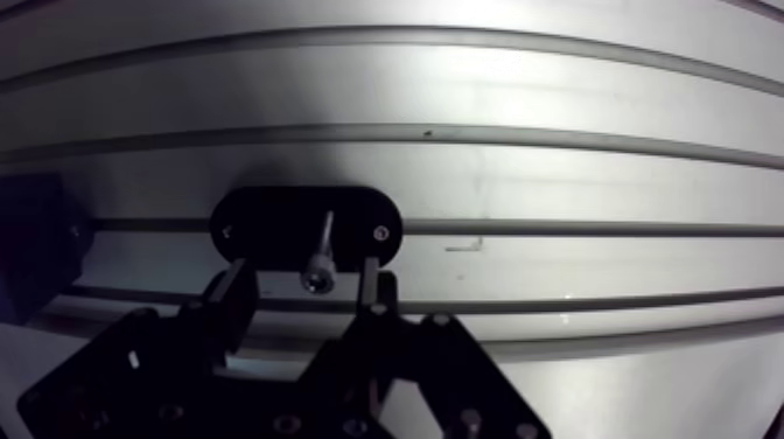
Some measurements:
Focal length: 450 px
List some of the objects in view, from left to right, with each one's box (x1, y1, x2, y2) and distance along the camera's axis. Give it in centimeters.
- silver metal bolt: [159, 404, 184, 421], 7.9 cm
- black oval plate: [209, 187, 402, 272], 22.8 cm
- silver metal bolt: [301, 211, 336, 294], 19.2 cm
- silver metal bolt: [373, 225, 390, 242], 22.8 cm

